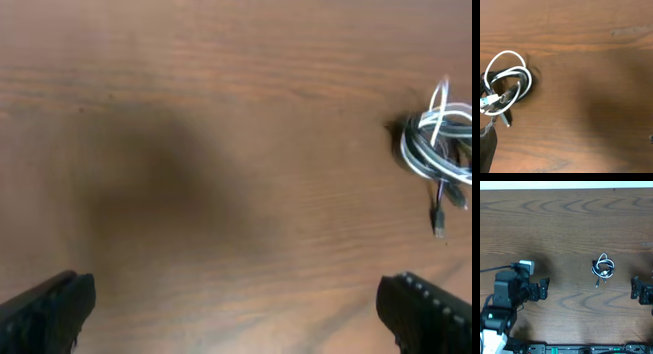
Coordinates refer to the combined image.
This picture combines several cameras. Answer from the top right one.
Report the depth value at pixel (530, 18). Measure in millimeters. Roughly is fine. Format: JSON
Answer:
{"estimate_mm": 345}
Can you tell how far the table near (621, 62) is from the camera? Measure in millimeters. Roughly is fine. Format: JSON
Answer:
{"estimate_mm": 257}
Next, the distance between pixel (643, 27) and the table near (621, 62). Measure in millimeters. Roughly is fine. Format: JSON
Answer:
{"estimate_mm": 86}
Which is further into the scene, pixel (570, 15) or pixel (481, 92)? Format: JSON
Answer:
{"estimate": "pixel (570, 15)"}
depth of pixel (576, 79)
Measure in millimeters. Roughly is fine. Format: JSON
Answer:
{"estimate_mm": 261}
